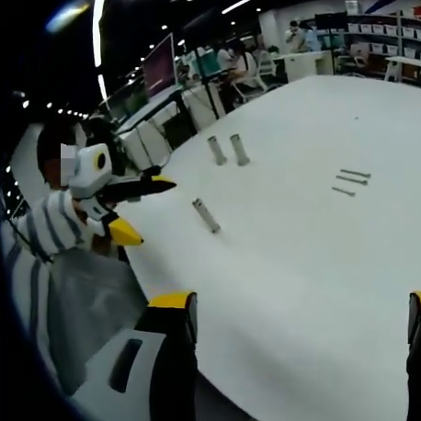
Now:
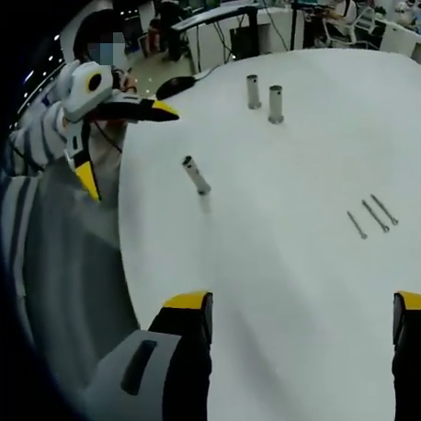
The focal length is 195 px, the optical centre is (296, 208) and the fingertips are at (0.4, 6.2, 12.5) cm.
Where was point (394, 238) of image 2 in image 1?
[374, 186]
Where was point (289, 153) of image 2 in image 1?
[266, 176]
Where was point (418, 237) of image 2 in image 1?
[392, 176]
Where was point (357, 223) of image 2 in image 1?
[342, 190]
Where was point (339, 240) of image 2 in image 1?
[336, 205]
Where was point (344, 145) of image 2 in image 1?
[302, 153]
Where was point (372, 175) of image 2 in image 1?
[333, 158]
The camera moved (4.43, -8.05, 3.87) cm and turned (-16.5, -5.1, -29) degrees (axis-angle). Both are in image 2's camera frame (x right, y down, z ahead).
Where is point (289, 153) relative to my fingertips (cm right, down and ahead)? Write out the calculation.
In image 1: (266, 176)
Lens distortion: small
Corrected for the turn = (266, 176) rotated by (16.5, 5.1, 29) degrees = (317, 109)
Disparity in y = 109 − 153 = -44 px
Pixels from centre = 109 − 208 = -99 px
Depth = (focal length × move down − pixels from centre × move ahead) ÷ disparity = (195 × (-8.05) − (-99) × 3.87) ÷ (-44) = (-1569.75 − (-383.13)) ÷ (-44) = -1186.62 ÷ (-44) = 27.0 cm
Right of the camera ≈ -1.1 cm
Down from the camera ≈ -8.0 cm
Offset = (right, down, depth) − fingertips = (-1.1, -8.0, 27.0) − (0.4, 6.2, 12.5) = (-1.5, -14.2, 14.5) cm
If I closed now, would that point be between the fingertips? no
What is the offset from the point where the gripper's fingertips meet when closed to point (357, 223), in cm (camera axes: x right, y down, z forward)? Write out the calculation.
In image 1: (342, 190)
Lens distortion: small
Corrected for the turn = (342, 190) rotated by (16.5, 5.1, 29) degrees = (381, 163)
Disparity in y = 163 − 223 = -60 px
Pixels from centre = 163 − 208 = -45 px
Depth = (focal length × move down − pixels from centre × move ahead) ÷ disparity = (195 × (-8.05) − (-45) × 3.87) ÷ (-60) = (-1569.75 − (-174.15)) ÷ (-60) = -1395.6 ÷ (-60) = 23.3 cm
Right of the camera ≈ 7.5 cm
Down from the camera ≈ 1.9 cm
Offset = (right, down, depth) − fingertips = (7.5, 1.9, 23.3) − (0.4, 6.2, 12.5) = (7.1, -4.3, 10.8) cm
If I closed now, would that point be between the fingertips? no
